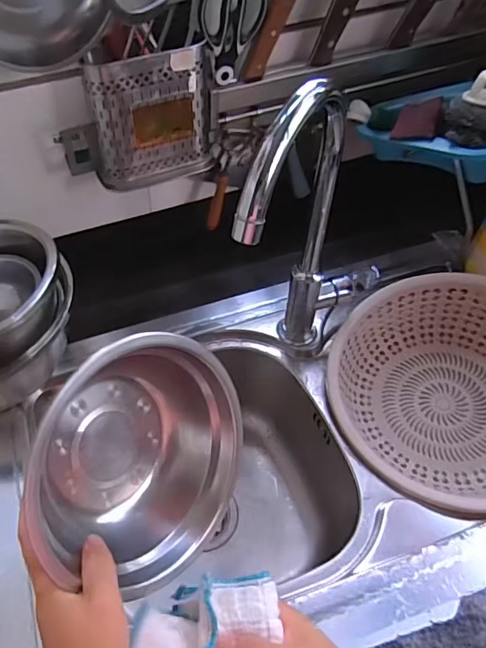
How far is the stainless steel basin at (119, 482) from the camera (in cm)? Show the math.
Edges: (131, 334), (131, 600)
True size ≈ 21.2 cm
Apparent size = 600 - 334 = 266 px
Focal length ≈ 490 px
Distance from the camera = focal length * true size / apparent size = 490 * 21.2 / 266 = 39.1 cm
